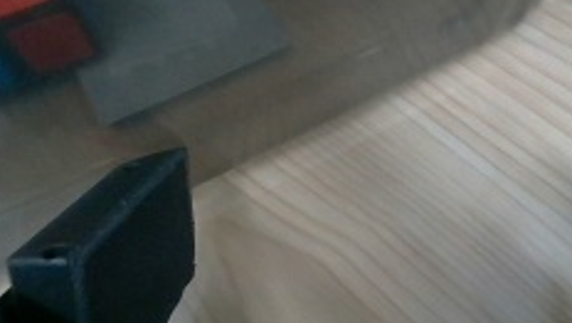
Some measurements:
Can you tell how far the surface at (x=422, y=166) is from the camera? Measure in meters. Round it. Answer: Approximately 0.12 m.
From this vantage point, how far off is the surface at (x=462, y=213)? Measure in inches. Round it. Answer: 5 in, roughly.
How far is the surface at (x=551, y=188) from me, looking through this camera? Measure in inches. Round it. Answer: Around 5 in.
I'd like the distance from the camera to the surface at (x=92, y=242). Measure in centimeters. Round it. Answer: The surface at (x=92, y=242) sits about 7 cm away.
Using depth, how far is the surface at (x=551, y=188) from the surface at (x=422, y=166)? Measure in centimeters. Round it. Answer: Around 3 cm, point to point.
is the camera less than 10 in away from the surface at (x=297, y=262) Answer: yes
